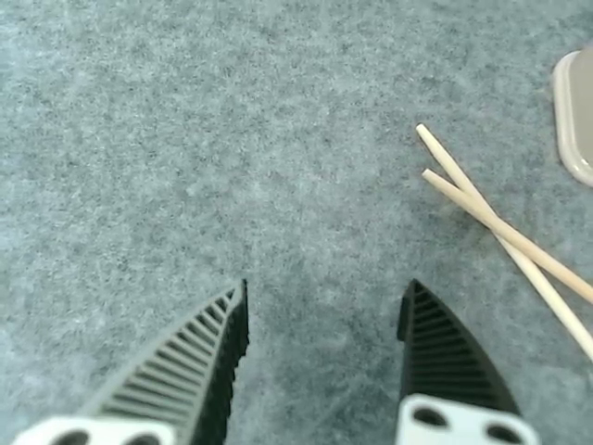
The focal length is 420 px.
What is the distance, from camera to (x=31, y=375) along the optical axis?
0.146 m

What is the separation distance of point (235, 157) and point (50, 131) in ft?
0.243

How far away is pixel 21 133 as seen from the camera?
0.544 ft

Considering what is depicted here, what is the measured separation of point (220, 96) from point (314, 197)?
57 mm

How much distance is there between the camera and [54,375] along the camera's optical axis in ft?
0.481

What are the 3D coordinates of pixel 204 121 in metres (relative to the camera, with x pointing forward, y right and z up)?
(0.167, -0.037, 0.041)

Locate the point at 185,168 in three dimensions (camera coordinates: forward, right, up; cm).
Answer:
(16.3, -4.3, 2.2)

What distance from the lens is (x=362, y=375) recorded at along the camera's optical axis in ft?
0.487

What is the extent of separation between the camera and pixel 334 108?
0.556 feet

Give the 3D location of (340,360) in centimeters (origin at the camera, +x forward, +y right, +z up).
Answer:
(15.0, 1.6, -4.8)

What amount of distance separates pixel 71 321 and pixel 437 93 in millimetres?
166

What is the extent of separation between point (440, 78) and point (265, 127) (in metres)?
0.075

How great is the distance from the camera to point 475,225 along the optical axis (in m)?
0.160

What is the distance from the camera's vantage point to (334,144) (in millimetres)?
166

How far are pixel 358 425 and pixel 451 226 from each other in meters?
0.080

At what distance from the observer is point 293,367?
14.9cm

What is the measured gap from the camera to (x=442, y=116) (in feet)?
0.556

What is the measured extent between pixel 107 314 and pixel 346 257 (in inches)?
3.52
